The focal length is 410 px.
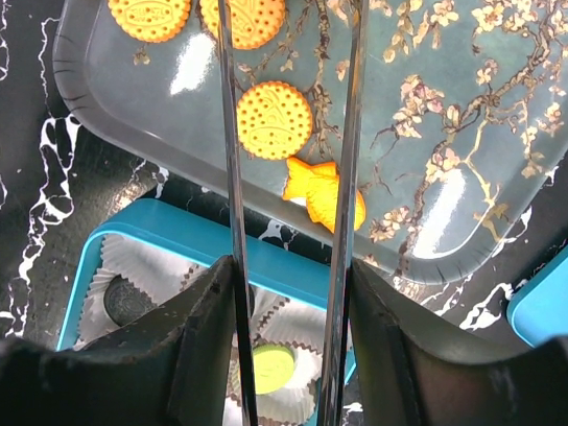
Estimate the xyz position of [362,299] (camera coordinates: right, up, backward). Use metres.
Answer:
(0.022, -0.024, -0.113)

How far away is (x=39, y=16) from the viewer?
0.26m

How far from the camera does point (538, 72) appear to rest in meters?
0.24

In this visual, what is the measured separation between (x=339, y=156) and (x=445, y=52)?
8.9cm

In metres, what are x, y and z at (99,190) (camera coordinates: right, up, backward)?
(-0.129, 0.016, -0.291)

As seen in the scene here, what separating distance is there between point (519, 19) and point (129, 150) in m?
0.25

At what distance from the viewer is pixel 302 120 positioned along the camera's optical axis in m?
0.25

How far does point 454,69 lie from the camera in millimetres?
247

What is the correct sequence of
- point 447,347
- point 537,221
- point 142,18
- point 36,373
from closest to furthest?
1. point 36,373
2. point 447,347
3. point 142,18
4. point 537,221

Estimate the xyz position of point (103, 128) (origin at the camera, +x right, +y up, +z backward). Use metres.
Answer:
(-0.114, 0.053, -0.262)

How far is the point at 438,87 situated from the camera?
251 mm

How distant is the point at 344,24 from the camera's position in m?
0.24

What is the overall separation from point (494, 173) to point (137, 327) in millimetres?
254

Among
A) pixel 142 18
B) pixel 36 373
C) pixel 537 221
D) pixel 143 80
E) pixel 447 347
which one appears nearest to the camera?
pixel 36 373

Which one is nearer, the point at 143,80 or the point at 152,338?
the point at 152,338

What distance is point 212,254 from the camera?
0.25m

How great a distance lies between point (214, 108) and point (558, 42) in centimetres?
21.5

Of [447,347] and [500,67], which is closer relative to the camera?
[447,347]

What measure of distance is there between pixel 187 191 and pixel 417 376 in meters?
0.24

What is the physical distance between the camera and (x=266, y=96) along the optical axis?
247 millimetres

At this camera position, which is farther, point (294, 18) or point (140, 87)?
point (140, 87)

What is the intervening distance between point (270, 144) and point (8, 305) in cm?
24.7

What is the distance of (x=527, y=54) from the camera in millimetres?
242
